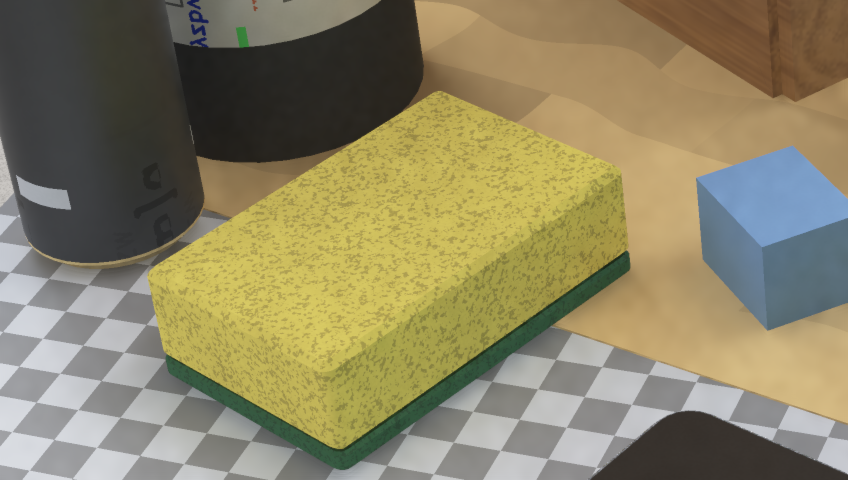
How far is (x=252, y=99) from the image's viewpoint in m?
0.810

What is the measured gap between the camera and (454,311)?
0.705 metres

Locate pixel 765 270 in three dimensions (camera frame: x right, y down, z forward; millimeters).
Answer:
(88, 8, 713)

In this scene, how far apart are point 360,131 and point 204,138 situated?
47mm

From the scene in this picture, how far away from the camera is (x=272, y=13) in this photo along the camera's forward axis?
2.603 feet

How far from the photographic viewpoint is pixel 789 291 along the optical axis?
71.9 centimetres

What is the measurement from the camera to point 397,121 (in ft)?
2.516

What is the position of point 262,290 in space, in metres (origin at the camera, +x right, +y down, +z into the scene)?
(-0.041, 0.013, 0.708)

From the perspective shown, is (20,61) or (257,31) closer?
(20,61)

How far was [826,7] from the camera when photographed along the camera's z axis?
2.634 ft

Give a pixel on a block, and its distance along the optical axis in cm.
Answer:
[776,236], 71.1 cm

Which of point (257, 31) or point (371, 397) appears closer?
point (371, 397)

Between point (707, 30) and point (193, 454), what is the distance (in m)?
0.223

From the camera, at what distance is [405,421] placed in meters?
0.706

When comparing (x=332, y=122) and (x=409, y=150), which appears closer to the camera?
(x=409, y=150)

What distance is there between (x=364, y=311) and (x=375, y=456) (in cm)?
3.8

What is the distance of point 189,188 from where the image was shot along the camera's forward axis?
2.579 feet
